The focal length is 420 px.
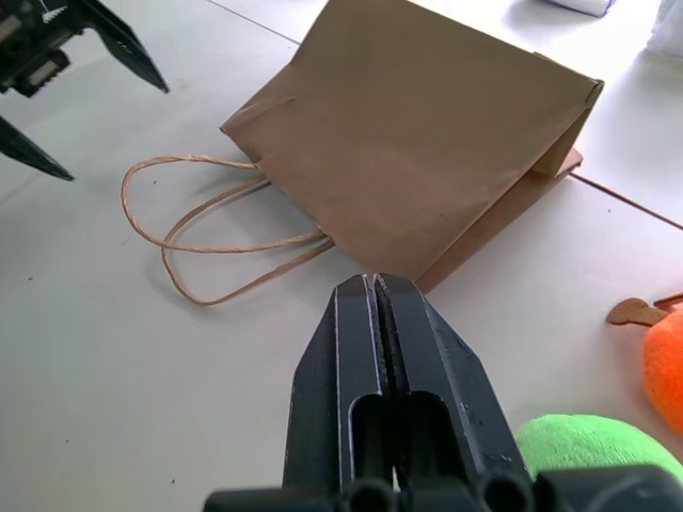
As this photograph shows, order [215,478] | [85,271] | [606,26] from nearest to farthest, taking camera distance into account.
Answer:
1. [215,478]
2. [85,271]
3. [606,26]

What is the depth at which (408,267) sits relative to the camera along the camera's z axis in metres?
0.225

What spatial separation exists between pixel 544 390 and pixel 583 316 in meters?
0.050

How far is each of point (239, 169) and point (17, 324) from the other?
174mm

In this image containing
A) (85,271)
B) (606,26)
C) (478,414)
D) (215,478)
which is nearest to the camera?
(478,414)

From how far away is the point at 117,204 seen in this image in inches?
11.93

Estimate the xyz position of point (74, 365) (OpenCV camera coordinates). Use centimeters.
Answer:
(-14.5, 6.1, 23.0)

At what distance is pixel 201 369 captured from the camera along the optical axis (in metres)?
0.223

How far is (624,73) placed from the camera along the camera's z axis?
0.348 m

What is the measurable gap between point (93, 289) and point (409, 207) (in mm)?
199

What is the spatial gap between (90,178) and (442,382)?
342mm

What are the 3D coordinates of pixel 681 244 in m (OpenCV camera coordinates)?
(0.202, -0.007, 0.243)

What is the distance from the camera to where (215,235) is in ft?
0.914

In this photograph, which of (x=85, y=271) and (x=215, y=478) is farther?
(x=85, y=271)

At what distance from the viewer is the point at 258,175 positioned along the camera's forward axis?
0.313 m

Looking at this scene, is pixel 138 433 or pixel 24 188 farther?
pixel 24 188

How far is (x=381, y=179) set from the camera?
252mm

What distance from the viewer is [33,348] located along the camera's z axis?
239 mm

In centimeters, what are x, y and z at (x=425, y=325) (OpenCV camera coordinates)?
(1.5, 1.2, 7.3)

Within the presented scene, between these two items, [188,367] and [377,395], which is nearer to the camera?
[377,395]

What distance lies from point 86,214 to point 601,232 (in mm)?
344

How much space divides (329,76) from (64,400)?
0.258m

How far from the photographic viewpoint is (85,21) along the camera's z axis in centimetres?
26.2
